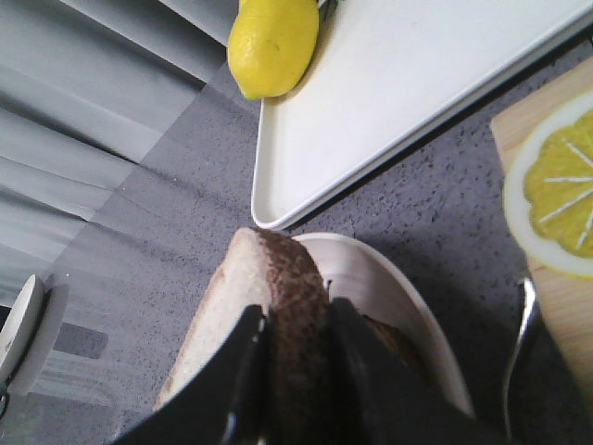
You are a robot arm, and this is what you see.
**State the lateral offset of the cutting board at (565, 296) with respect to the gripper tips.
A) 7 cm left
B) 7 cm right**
B) 7 cm right

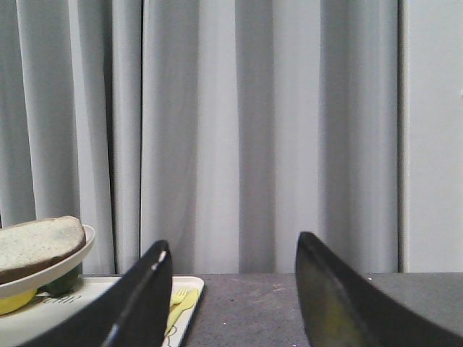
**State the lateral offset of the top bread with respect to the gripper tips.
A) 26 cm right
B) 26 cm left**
B) 26 cm left

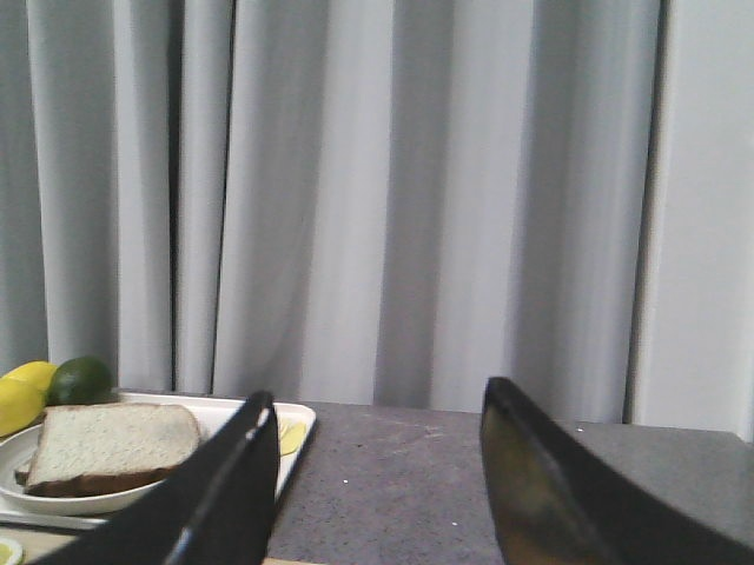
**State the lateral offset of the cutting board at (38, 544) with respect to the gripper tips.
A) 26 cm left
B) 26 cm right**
A) 26 cm left

